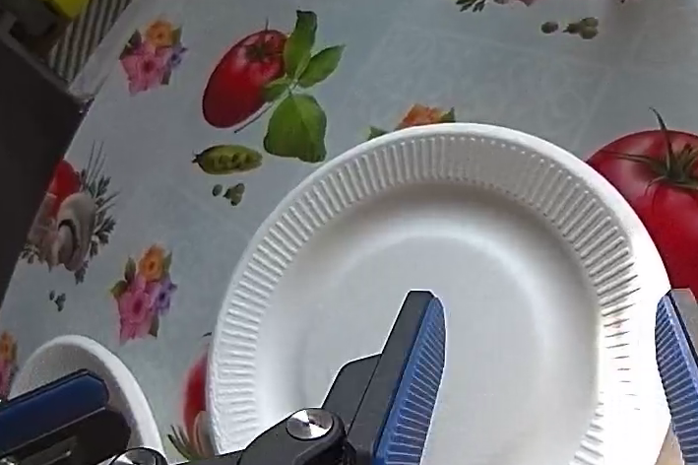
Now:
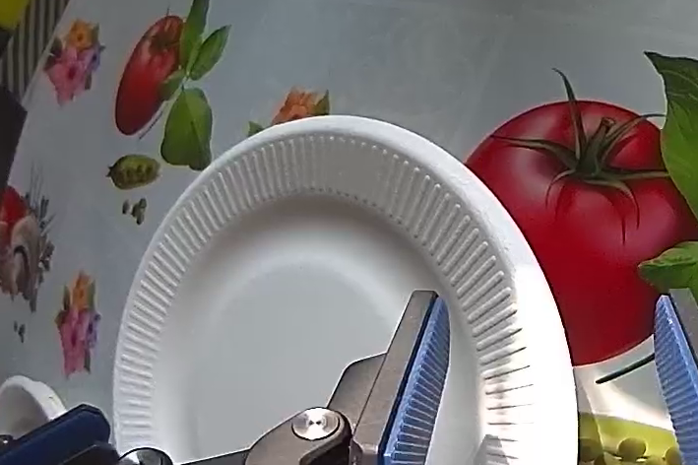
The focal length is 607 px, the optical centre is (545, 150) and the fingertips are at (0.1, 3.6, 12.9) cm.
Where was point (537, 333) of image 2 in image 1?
[646, 280]
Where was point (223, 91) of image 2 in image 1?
[336, 100]
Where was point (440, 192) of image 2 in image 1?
[571, 182]
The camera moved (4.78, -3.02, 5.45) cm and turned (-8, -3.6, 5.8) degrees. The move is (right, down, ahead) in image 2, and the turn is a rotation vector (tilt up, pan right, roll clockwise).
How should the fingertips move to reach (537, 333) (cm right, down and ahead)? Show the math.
Match in image 1: (646, 280)
Lens distortion: small
Without the rotation = (646, 280) rotated by (8, 3.6, -5.8) degrees = (692, 182)
Parallax in x = 692 - 537 = 155 px
Pixels from centre = 692 - 545 = 147 px
Depth = (focal length * move right - pixels from centre * move ahead) / parallax = (607 * 4.78 - 147 * 5.45) / 155 = (2901.46 - 801.15) / 155 = 2100.31 / 155 = 13.6 cm
Right of the camera = (x - centre x) * depth / focal length = (537 - 545) * 13.6 / 607 = -0.2 cm
Down from the camera = (y - centre y) * depth / focal length = (333 - 150) * 13.6 / 607 = 4.1 cm
Offset = (right, down, depth) - fingertips = (-0.2, 4.1, 13.6) - (0.1, 3.6, 12.9) = (-0.3, 0.5, 0.7) cm
Between the fingers? yes
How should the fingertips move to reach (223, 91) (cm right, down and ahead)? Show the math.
Match in image 1: (336, 100)
Lens distortion: too large to triangulate
Depth ≈ 22.7 cm
Right of the camera ≈ -13.4 cm
Down from the camera ≈ -2.5 cm
Offset = (right, down, depth) - fingertips = (-13.4, -2.5, 22.7) - (0.1, 3.6, 12.9) = (-13.5, -6.1, 9.8) cm
Between the fingers? no
